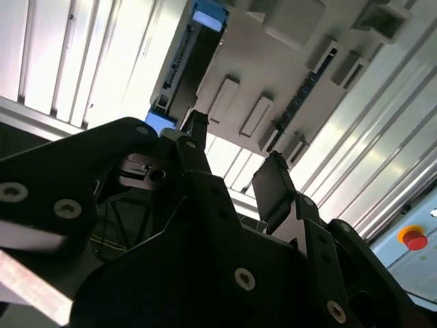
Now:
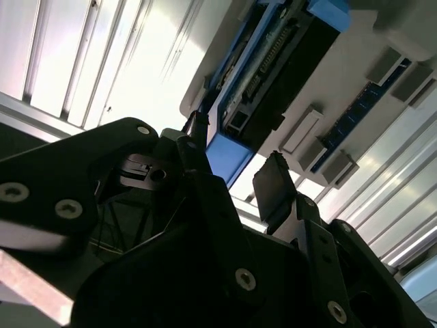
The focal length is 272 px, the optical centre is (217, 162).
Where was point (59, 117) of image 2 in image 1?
[49, 115]
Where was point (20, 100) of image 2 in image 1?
[15, 101]
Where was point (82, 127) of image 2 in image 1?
[69, 122]
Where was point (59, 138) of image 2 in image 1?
[51, 133]
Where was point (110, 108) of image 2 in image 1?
[92, 105]
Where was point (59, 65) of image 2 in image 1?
[46, 70]
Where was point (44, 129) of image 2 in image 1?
[37, 125]
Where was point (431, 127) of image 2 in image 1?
[373, 108]
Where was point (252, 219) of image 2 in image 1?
hidden
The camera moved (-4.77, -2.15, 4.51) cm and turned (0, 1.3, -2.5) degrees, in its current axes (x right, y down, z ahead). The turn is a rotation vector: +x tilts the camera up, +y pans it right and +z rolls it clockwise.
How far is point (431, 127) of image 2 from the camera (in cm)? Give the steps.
Match in image 1: (373, 108)
Lens distortion: small
Corrected for the turn = (373, 108) rotated by (0, -1.3, 2.5) degrees = (367, 115)
Shift in x = 367 - 431 = -64 px
Pixels from centre = 367 - 217 = 150 px
Depth = (focal length · move right - pixels from centre · move ahead) / shift = (272 · (-4.77) - 150 · 4.51) / (-64) = (-1297.44 - 676.5) / (-64) = -1973.94 / (-64) = 30.8 cm
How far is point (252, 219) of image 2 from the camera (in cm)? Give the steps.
Match in image 1: hidden, so can't triangulate
Depth ≈ 37.5 cm
